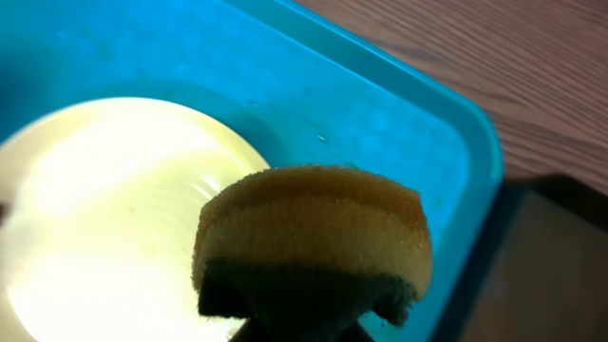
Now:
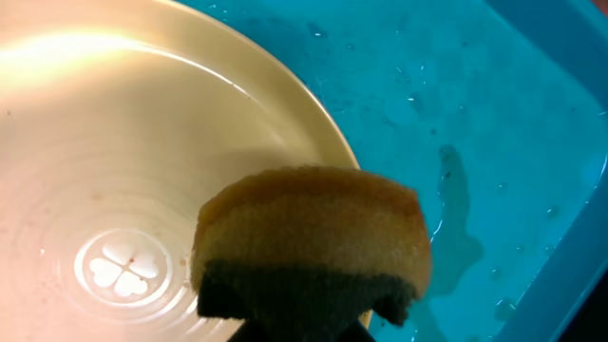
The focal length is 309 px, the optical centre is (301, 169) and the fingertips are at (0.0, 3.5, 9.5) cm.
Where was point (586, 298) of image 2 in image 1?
[472, 248]
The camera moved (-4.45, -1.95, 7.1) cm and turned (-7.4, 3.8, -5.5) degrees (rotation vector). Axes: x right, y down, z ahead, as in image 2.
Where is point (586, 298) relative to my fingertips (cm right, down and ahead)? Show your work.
In image 1: (472, 248)
Lens distortion: small
Without the rotation = (472, 248) rotated by (7.4, -3.8, 5.5) degrees = (436, 219)
Parallax in x = 436 - 586 = -150 px
Pixels from centre = 436 - 301 = 135 px
Depth = (focal length * move right - pixels from centre * move ahead) / parallax = (309 * (-4.45) - 135 * 7.1) / (-150) = (-1375.05 - 958.5) / (-150) = -2333.55 / (-150) = 15.6 cm
Right of the camera = (x - centre x) * depth / focal length = (586 - 301) * 15.6 / 309 = 14.4 cm
Down from the camera = (y - centre y) * depth / focal length = (298 - 169) * 15.6 / 309 = 6.5 cm
From the fingertips = (right, down, depth) - fingertips = (14.4, 6.5, 15.6) - (0.0, 3.5, 9.5) = (14.4, 3.0, 6.1) cm
Between the fingers? no
